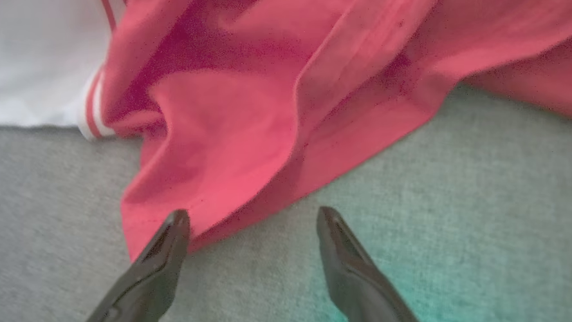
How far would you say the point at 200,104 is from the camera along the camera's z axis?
12.8cm

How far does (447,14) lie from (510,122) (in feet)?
0.15

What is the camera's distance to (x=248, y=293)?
103mm

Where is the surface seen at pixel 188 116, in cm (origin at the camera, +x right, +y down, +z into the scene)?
(-3.8, -1.8, 12.3)

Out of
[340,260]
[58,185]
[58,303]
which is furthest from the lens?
[58,185]

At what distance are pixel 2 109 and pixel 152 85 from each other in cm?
10.3

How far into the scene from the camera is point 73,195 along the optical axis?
12.6 cm

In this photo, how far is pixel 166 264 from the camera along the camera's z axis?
8.0 cm

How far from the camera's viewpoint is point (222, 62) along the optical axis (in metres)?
0.14

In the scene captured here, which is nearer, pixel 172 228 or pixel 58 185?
pixel 172 228

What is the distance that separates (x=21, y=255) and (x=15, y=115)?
0.264ft

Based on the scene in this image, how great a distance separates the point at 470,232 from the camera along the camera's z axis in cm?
11.0

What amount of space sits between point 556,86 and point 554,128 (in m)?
0.01

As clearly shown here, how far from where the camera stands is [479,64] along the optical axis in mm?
122

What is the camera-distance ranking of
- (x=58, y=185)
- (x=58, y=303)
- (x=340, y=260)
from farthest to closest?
(x=58, y=185) > (x=58, y=303) > (x=340, y=260)

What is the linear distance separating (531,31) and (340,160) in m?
0.08

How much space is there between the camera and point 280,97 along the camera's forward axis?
0.434 feet

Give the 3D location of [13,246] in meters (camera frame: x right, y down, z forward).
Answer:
(-0.116, 0.036, 0.117)

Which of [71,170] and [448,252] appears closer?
[448,252]

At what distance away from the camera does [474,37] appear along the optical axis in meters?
0.13

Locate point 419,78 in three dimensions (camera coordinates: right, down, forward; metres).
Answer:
(0.049, -0.030, 0.128)

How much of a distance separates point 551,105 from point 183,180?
0.14 m

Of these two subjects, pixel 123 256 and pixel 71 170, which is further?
pixel 71 170
